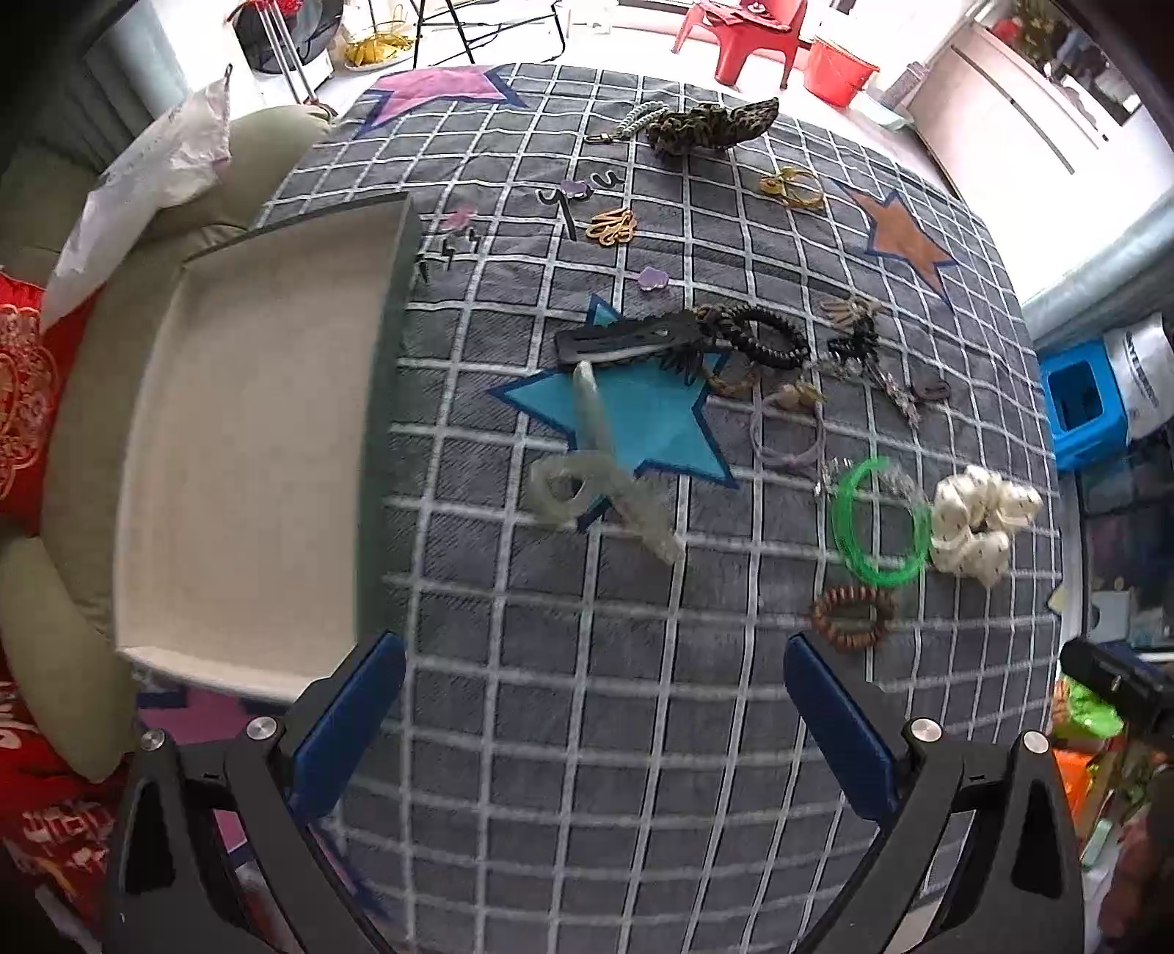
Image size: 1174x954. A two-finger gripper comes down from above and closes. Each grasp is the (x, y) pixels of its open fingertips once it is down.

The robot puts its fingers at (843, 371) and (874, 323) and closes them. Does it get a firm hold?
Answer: Yes

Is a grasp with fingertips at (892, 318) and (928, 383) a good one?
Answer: No

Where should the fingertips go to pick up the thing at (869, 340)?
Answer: [[833, 315], [884, 372]]

